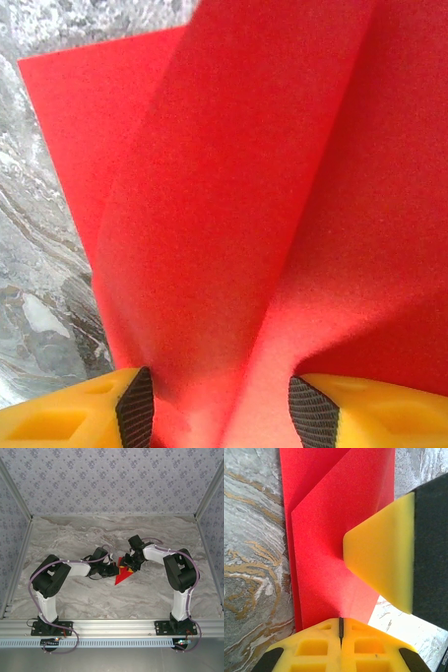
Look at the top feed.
Figure out whether the paper located at (322, 196) lies left or right of the hand.
1) right 2) left
1) right
To get the paper located at (322, 196) straight ahead of the gripper, up or down in its camera view?
1) down 2) up
2) up
